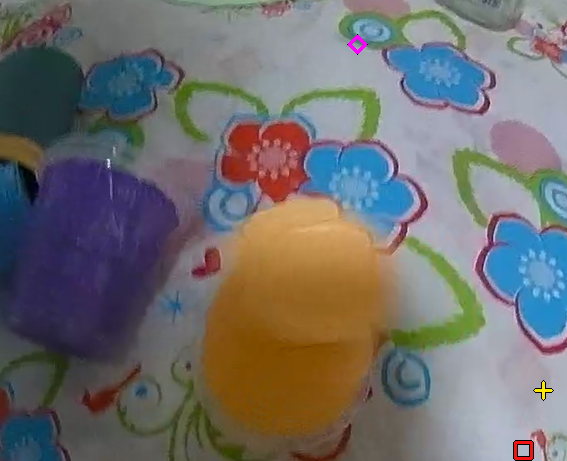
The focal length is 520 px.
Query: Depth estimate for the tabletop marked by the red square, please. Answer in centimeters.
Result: 19.9 centimetres from the camera.
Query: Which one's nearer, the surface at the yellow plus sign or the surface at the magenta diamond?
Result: The surface at the yellow plus sign, it seems.
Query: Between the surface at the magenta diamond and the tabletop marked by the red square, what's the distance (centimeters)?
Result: My estimate is 29.7 centimetres.
